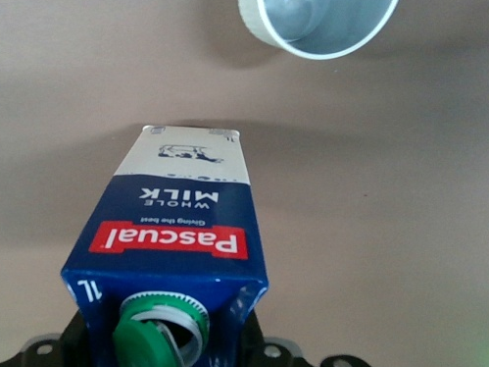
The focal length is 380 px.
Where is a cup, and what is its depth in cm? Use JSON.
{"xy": [317, 2], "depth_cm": 29.8}
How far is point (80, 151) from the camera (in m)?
0.341
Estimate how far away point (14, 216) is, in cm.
36.2
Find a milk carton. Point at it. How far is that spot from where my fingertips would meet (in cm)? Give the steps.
Where the fingertips would meet: at (168, 329), depth ≈ 16.4 cm
Milk carton: at (164, 272), depth ≈ 12.1 cm
Ahead = object depth − fingertip depth = 12.1 − 16.4 = -4.3 cm
Right of the fingertips ≈ 0.1 cm
Down from the fingertips ≈ -3.5 cm
Straight-line distance = √(ahead² + right² + down²) = √((-4.3)² + 0.1² + (-3.5)²) = 5.5 cm
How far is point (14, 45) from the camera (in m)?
0.305
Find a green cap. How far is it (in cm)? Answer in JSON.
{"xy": [146, 360], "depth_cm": 11.6}
